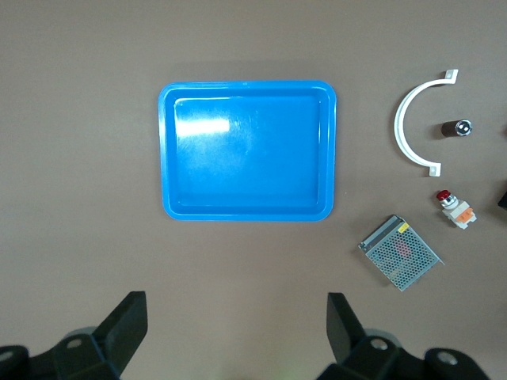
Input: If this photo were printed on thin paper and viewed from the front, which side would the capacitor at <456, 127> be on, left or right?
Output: right
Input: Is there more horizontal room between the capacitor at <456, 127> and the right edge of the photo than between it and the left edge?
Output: no
